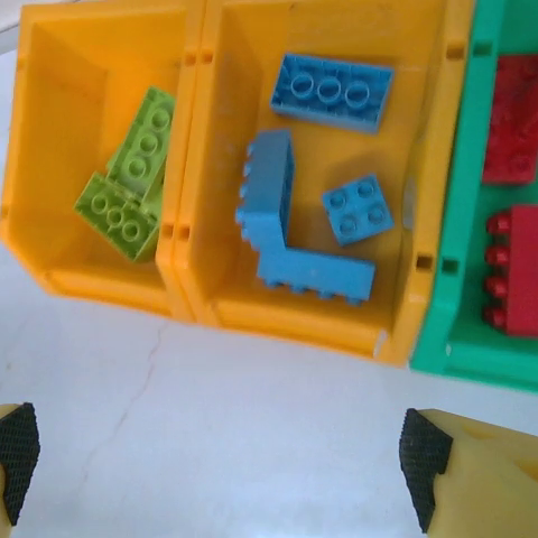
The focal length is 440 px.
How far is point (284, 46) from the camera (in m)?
0.246
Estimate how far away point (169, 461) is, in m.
0.318
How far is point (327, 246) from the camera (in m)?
0.271
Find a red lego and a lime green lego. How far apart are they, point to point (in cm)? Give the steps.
Red lego: at (525, 230), depth ≈ 21.0 cm
Lime green lego: at (111, 210), depth ≈ 30.1 cm
Offset across the image ≈ 22.1 cm
Depth offset = 30.1 − 21.0 = 9.1 cm
Straight-line distance = √(offset across the image² + depth offset²) = √(22.1² + 9.1²) = 23.9 cm
